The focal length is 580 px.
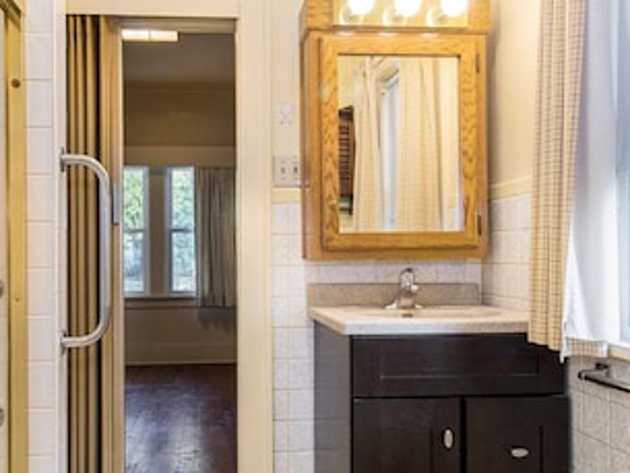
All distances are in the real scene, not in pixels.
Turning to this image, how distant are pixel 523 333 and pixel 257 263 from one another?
0.92m

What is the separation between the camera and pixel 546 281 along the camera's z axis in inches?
64.3

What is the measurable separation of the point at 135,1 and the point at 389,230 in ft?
4.10

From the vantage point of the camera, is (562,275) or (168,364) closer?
(562,275)

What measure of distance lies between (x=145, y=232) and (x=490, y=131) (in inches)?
178

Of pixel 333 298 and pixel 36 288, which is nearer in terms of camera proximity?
pixel 36 288

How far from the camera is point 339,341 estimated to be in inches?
69.6

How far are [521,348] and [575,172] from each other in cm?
50

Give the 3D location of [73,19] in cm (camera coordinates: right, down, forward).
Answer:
(-90, -79, 212)

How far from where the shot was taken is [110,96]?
215 centimetres

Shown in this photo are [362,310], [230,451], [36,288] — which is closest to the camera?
[36,288]

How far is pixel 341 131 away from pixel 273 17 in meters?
0.52

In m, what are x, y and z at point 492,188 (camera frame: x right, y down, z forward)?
(0.63, -0.16, 2.28)

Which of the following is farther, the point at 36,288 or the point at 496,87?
the point at 496,87

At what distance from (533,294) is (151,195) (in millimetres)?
5034

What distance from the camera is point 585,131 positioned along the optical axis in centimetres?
161

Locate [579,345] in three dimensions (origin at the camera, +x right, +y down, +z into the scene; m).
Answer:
(0.67, 0.29, 1.59)

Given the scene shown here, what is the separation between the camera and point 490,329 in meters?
1.72

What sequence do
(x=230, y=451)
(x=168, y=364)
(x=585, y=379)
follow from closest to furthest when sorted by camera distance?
(x=585, y=379) → (x=230, y=451) → (x=168, y=364)

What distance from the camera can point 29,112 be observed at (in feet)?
4.64

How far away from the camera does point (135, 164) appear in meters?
5.82

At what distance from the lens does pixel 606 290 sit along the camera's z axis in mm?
1572

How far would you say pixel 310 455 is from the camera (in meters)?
2.13
